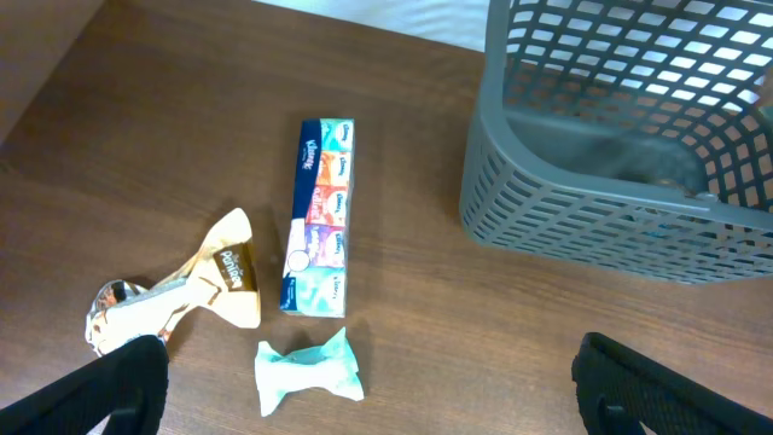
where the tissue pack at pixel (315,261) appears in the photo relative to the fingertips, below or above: Above
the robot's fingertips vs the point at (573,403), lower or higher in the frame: Higher
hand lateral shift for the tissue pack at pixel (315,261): Left by 8.6 cm
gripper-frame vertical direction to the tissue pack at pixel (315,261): Down
